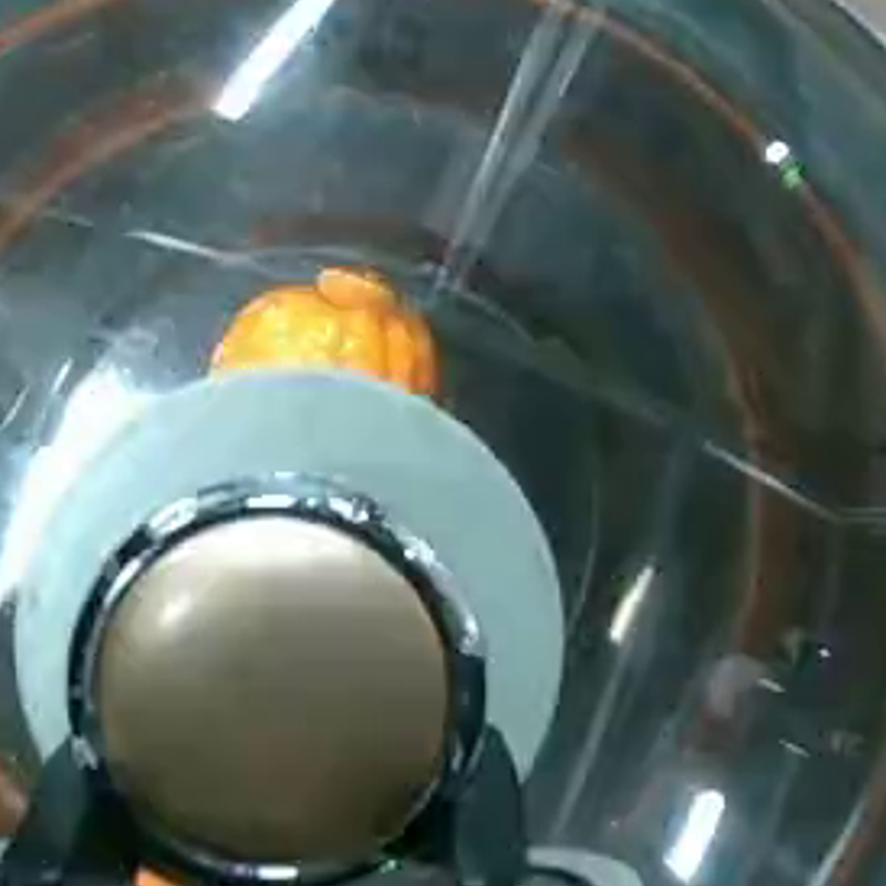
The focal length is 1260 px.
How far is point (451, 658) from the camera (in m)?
0.133
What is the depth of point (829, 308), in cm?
19.4
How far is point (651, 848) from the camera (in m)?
0.203
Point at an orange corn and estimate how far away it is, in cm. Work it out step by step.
Pixel: (324, 328)
Opposite edges: (235, 315), (431, 336)
Size in pixels = √((431 - 235)² + (336 - 315)²) = 197 px
True size ≈ 3.7 cm
Distance = focal length · true size / size in pixels = 1260 · 3.7 / 197 = 23.7 cm
